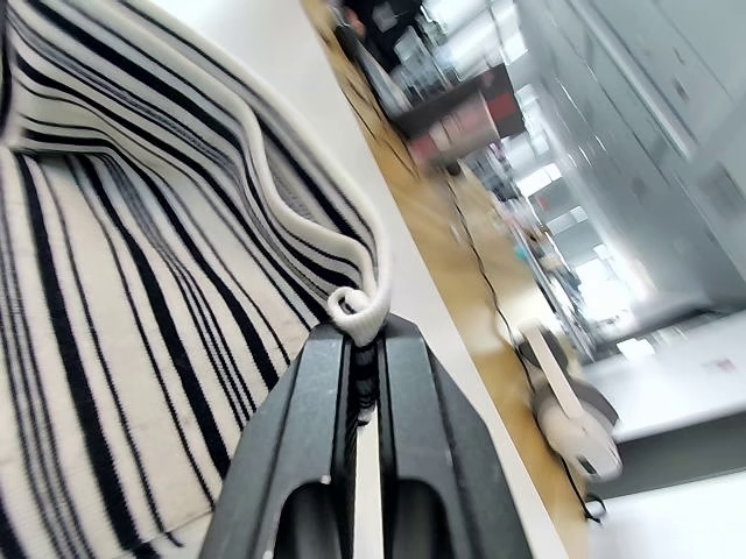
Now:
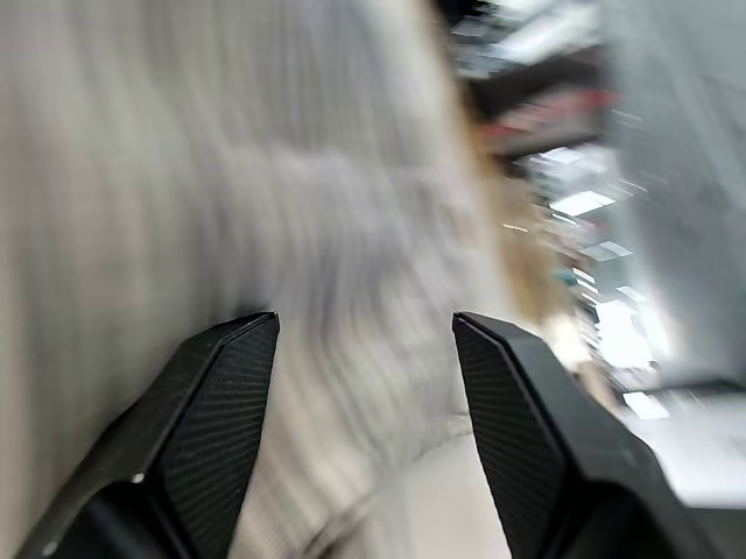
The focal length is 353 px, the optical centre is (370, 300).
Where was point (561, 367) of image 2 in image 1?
on the gripper
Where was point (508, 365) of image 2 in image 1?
on the gripper
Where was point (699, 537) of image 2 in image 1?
on the gripper
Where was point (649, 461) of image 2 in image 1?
on the gripper
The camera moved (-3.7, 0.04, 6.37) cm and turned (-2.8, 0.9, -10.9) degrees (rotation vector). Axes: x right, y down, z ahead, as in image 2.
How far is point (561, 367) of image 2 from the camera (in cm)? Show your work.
Match in image 1: it moves with the camera, so can't triangulate
Depth by eye ≈ 6.5 cm
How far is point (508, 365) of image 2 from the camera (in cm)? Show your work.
Match in image 1: it moves with the camera, so can't triangulate
Depth by eye ≈ 6.6 cm
